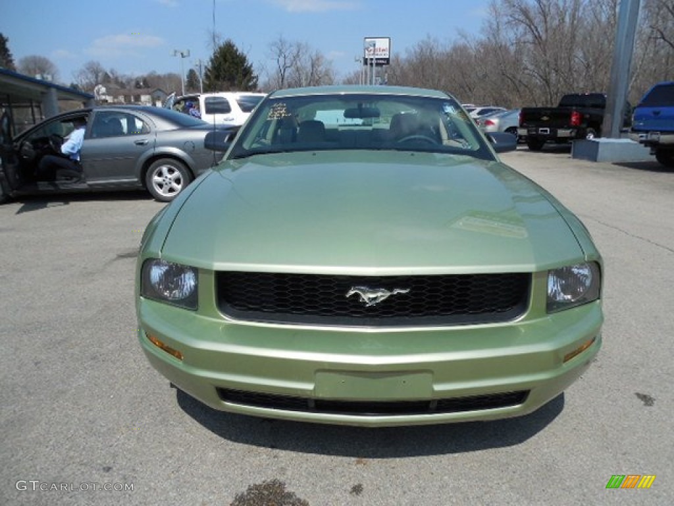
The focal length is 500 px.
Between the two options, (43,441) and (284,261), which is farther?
(43,441)

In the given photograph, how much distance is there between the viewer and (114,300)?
3.94m

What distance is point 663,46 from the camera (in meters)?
31.9

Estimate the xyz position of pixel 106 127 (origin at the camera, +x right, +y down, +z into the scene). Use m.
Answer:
(-3.67, -2.00, 8.00)

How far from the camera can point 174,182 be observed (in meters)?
8.09

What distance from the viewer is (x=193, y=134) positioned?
7.97 meters

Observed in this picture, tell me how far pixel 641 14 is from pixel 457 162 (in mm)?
36938

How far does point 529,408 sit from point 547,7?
38.2 metres

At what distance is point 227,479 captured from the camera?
2.03 metres

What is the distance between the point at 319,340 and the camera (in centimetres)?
179

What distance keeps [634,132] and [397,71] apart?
49.5 m

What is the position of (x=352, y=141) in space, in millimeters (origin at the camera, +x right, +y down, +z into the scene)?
(102, -733, 3318)

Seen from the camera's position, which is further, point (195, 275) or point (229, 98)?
point (229, 98)

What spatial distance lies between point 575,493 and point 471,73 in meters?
48.5

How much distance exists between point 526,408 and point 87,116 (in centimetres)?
820

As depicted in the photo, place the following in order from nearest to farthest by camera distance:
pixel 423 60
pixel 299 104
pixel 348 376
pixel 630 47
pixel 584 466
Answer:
pixel 348 376 < pixel 584 466 < pixel 299 104 < pixel 630 47 < pixel 423 60

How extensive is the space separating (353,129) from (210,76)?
49.4 m

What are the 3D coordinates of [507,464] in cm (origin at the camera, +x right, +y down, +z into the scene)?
(72, 89, 212)

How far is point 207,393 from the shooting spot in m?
1.93

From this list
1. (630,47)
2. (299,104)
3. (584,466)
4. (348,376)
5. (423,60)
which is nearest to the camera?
(348,376)

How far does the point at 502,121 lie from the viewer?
20984 mm

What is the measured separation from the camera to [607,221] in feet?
22.1

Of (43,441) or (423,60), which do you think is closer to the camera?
(43,441)
